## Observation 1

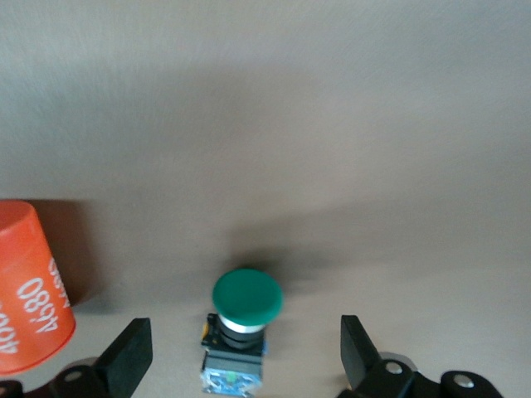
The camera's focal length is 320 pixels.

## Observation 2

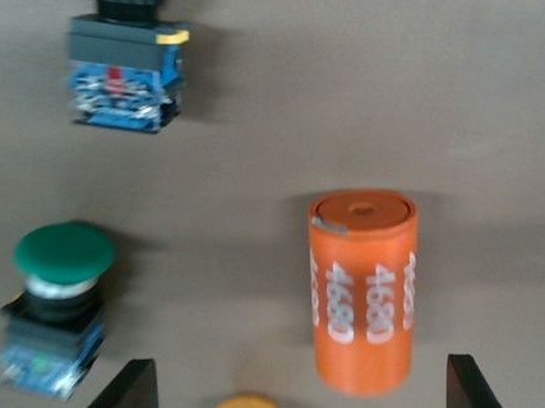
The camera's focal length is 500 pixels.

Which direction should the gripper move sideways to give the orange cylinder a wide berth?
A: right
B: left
B
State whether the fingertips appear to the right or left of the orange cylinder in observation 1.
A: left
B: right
B
